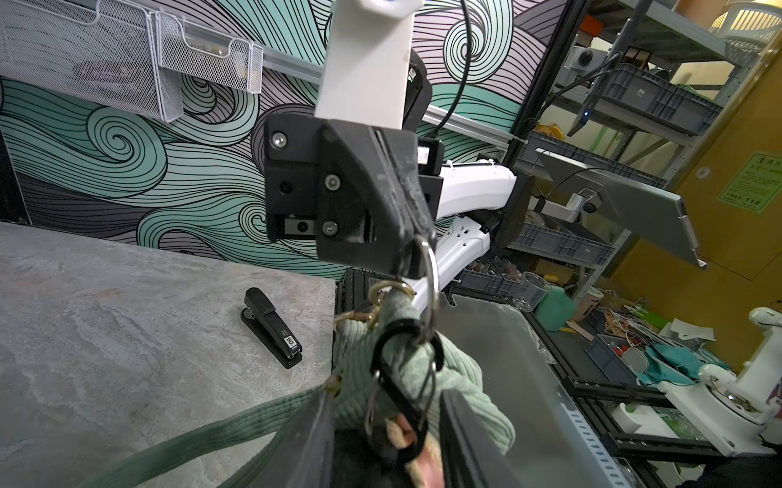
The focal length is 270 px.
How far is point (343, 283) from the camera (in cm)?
70.0
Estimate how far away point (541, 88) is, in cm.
56.8
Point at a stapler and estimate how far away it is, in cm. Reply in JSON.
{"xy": [273, 329], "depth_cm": 46.9}
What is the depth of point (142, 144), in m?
0.56
